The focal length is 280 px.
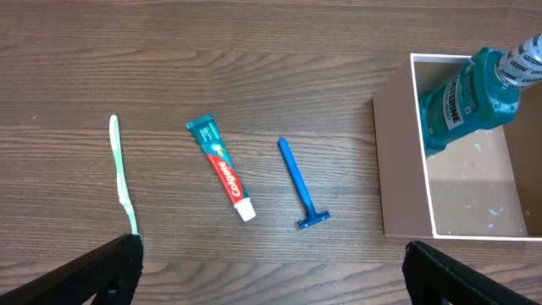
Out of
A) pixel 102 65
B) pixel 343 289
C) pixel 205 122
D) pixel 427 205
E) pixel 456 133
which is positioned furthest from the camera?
pixel 102 65

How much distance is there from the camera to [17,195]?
32.7cm

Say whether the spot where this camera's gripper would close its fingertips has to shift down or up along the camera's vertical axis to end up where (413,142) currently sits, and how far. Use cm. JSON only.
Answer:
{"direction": "up", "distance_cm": 4.4}

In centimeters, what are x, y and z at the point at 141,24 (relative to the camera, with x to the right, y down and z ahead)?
(-19.2, -18.9, 39.9)

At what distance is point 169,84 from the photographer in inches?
14.76

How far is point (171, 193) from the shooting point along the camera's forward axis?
0.336 m

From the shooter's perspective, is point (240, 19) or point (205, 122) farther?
point (240, 19)

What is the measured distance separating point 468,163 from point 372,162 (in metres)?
0.130

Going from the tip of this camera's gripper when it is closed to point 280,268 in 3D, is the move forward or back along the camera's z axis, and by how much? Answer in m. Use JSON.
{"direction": "forward", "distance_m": 0.223}

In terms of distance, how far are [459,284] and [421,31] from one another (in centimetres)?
44.9

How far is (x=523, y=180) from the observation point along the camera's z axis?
1.135ft

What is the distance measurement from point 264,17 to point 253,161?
223 millimetres

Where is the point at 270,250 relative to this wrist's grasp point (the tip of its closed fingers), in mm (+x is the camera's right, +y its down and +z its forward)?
(-1, 81, 228)

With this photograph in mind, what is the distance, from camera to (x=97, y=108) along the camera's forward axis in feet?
1.185

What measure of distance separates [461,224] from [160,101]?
1.373ft

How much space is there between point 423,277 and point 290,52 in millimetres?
364

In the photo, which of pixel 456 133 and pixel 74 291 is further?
pixel 456 133

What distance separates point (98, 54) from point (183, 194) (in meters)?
0.237

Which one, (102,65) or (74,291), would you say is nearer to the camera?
(74,291)

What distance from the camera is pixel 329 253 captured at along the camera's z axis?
325 mm

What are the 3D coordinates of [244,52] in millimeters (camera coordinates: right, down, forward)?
(-40, -143, 393)

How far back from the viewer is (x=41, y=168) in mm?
337

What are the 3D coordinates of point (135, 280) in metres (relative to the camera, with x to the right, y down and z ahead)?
(-0.046, 0.043, 0.092)

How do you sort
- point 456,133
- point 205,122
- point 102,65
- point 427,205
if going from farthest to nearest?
1. point 102,65
2. point 205,122
3. point 456,133
4. point 427,205

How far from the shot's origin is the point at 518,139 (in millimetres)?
354

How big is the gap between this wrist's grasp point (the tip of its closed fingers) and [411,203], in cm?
22.6

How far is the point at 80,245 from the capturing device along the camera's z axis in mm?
316
